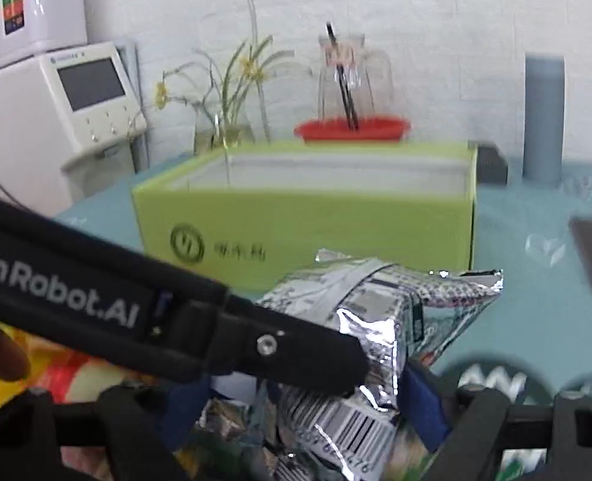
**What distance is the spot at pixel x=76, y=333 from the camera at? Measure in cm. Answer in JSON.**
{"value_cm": 6.6}

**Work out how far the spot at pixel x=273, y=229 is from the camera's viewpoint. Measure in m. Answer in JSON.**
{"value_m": 0.341}

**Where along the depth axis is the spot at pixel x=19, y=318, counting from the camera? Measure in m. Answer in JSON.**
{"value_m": 0.062}

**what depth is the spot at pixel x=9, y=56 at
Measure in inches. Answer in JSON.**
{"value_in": 30.0}

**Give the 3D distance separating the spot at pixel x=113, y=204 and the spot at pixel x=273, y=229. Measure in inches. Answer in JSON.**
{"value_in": 16.9}

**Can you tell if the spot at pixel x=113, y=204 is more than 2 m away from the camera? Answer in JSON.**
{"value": false}

